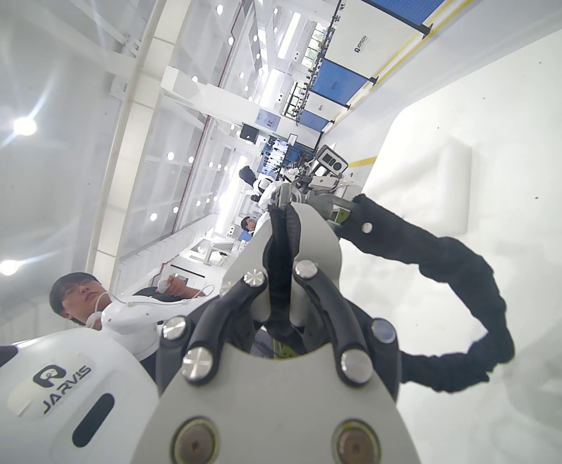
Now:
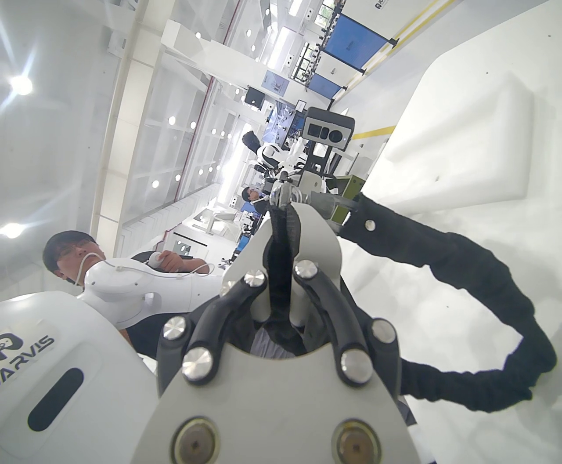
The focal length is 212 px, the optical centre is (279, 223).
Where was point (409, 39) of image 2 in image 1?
[388, 76]
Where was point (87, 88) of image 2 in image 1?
[90, 128]
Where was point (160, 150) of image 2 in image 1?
[159, 184]
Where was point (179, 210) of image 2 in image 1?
[176, 242]
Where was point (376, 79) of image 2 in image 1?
[360, 113]
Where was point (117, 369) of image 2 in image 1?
[141, 395]
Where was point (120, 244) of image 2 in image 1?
[117, 279]
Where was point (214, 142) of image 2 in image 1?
[211, 174]
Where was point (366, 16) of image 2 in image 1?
[347, 59]
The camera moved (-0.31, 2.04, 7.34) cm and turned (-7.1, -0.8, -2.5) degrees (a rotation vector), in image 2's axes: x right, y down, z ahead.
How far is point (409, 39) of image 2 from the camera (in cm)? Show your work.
In image 1: (388, 76)
Lens distortion: too large to triangulate
Depth by eye ≈ 283.5 cm
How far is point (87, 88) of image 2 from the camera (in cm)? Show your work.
In image 1: (90, 128)
Lens distortion: too large to triangulate
Depth by eye ≈ 323.5 cm
